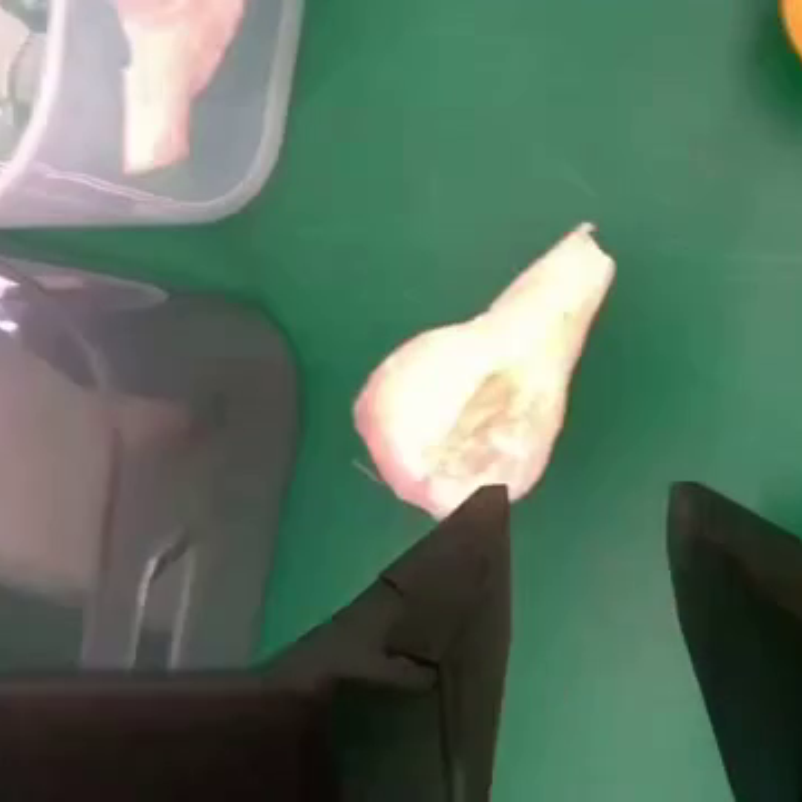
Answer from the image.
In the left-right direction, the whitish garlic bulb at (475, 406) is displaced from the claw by 1.7 centimeters to the left.
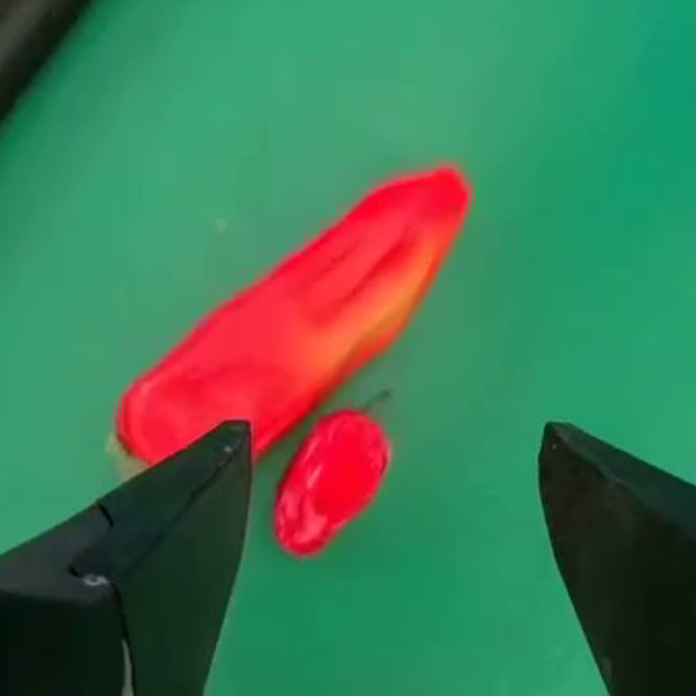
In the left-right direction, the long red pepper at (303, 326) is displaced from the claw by 1.9 centimeters to the left.
